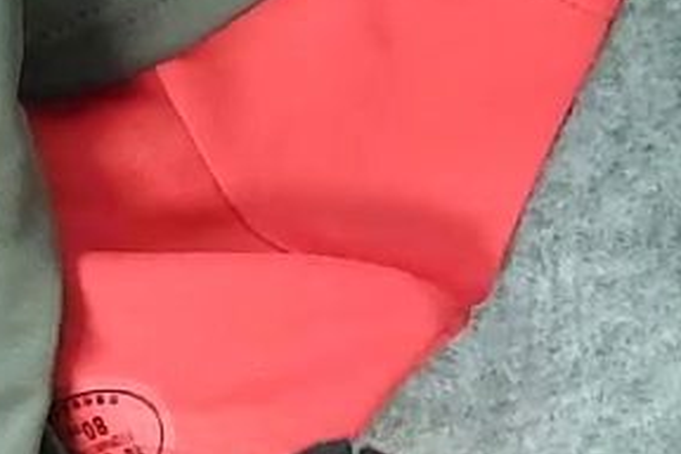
Please tell me the depth of the red shirt at 353,171 as seen from the camera. In centimeters, please.
24 centimeters
Let me know the length of the red shirt at 353,171. In centimeters, please.
13 centimeters
From this photo, how wide is the red shirt at 353,171 in centimeters?
8 centimeters
